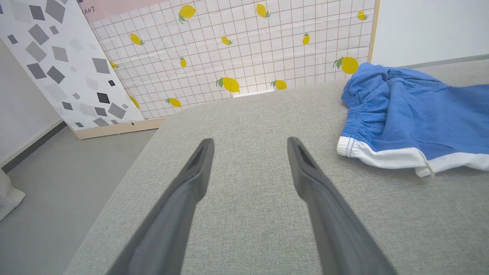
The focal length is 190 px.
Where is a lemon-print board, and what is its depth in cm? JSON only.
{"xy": [197, 52], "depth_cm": 89.3}
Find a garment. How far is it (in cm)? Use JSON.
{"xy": [416, 127], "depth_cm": 23.9}
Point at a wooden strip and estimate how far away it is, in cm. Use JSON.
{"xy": [374, 24], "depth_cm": 78.1}
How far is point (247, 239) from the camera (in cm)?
20.0
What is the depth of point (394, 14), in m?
0.890
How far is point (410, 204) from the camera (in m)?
0.186
